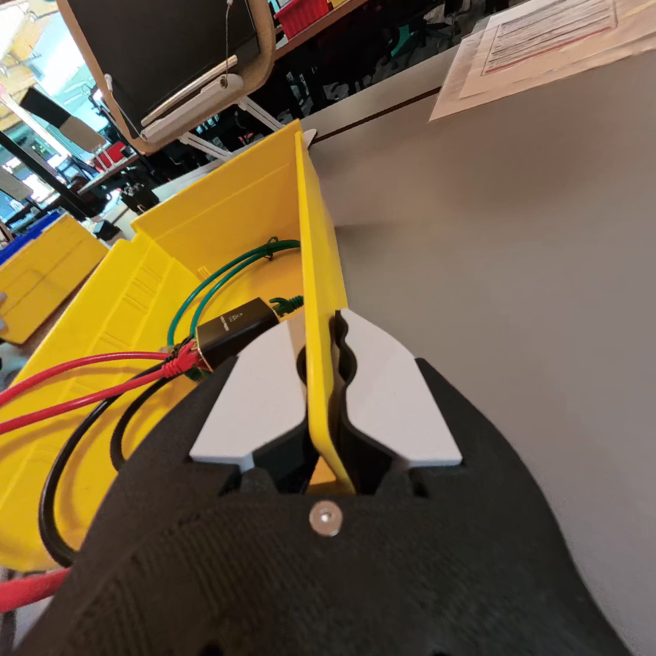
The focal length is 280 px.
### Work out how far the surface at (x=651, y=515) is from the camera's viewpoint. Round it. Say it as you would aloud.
Four inches

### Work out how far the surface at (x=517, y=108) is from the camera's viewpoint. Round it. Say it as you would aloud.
Eleven inches

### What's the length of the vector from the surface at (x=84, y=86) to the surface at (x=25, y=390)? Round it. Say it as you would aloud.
Two hundred eighty-nine inches

